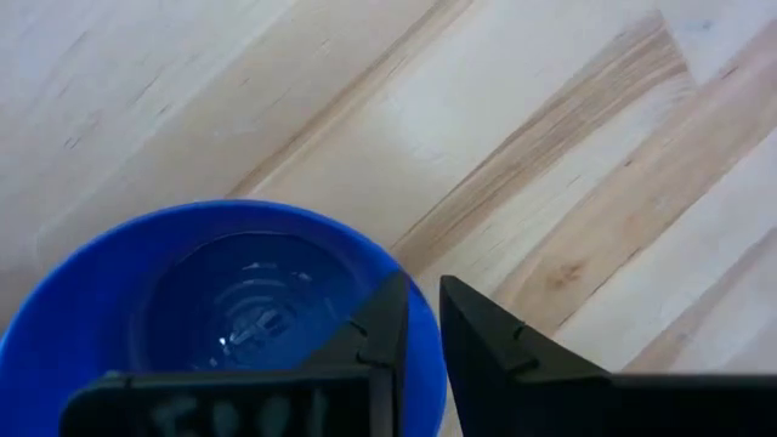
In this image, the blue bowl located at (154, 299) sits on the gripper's left.
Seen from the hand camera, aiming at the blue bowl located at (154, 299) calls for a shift down.
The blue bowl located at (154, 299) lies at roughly 5.6 inches from the camera.
